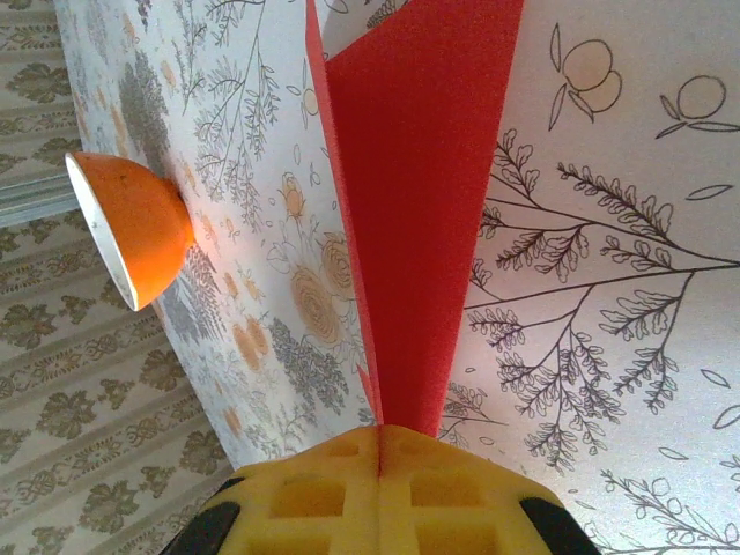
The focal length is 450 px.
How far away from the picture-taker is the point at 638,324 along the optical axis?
9.6cm

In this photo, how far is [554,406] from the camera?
0.12 meters

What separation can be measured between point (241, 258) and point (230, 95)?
103 mm

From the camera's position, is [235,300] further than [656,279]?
Yes

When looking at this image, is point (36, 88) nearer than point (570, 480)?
No

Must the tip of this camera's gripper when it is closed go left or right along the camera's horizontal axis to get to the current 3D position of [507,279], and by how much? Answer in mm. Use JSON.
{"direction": "right", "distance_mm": 34}

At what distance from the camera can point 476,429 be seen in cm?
15.5

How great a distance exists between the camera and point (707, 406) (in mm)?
91

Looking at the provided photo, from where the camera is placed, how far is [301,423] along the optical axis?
12.07 inches

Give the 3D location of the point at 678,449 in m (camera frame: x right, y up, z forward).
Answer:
(0.068, -0.038, 0.099)

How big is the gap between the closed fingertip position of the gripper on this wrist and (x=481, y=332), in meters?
0.06

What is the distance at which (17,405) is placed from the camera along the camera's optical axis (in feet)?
2.00

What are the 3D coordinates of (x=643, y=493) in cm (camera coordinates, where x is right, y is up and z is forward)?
(6.7, -5.4, 11.1)

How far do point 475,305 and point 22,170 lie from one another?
0.76 m

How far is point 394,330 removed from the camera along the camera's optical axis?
5.64 inches

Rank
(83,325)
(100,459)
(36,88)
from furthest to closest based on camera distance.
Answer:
(83,325) > (100,459) > (36,88)

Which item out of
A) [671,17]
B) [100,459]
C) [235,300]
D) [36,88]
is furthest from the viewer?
[100,459]

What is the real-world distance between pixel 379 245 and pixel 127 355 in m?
0.68

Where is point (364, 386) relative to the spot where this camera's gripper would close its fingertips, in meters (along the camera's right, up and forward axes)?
(-0.005, -0.015, 0.115)

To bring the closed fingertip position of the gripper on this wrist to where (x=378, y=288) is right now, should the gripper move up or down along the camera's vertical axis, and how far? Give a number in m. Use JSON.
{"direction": "up", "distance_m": 0.032}

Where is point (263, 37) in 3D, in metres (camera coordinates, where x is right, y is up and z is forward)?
(-0.041, 0.089, 0.167)

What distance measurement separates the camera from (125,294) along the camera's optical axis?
1.158 feet

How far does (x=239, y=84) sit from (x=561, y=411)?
17.8cm

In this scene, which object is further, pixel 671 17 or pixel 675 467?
pixel 675 467

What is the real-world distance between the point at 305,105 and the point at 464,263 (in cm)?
8.5

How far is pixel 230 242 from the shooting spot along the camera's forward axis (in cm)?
28.1

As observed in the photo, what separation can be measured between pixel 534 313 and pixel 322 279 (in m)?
0.11
